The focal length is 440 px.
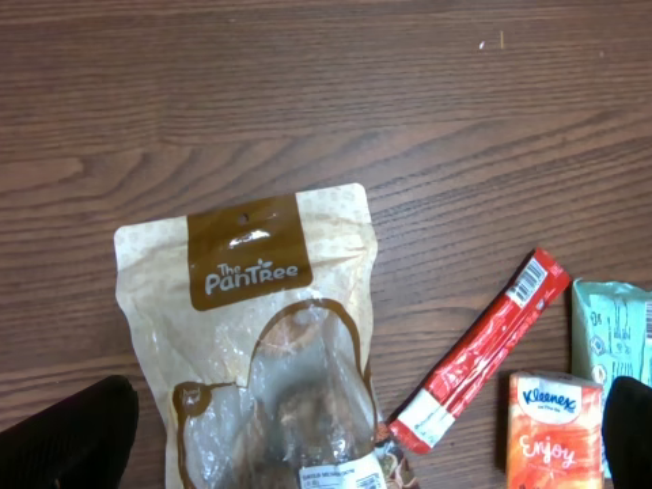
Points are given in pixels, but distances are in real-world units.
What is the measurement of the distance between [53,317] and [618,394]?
11.57 inches

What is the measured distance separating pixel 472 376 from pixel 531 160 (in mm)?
158

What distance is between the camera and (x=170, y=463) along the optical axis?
26.3 centimetres

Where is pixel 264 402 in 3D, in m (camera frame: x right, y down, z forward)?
(-0.036, 0.093, 0.263)

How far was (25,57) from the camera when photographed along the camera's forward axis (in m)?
0.29

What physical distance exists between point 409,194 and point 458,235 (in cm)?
4.4

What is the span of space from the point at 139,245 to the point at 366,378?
0.535 feet

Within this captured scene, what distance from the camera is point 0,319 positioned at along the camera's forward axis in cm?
27.5

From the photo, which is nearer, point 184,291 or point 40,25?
point 184,291

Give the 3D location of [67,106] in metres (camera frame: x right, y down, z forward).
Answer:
(-0.161, -0.086, 0.288)

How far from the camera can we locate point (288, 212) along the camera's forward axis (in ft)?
0.93

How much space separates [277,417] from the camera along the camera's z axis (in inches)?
10.30

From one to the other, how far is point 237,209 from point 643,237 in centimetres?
29.2

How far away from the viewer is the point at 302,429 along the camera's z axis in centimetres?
25.8

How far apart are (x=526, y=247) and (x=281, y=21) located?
0.23 metres

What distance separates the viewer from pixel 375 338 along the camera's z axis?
28.8cm

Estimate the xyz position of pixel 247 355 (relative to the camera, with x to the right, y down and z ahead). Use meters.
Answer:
(-0.044, 0.064, 0.259)

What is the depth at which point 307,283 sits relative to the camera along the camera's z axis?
26.1 centimetres

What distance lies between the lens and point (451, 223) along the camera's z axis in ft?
0.98

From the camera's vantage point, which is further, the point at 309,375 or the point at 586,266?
the point at 586,266

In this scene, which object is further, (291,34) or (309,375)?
(291,34)
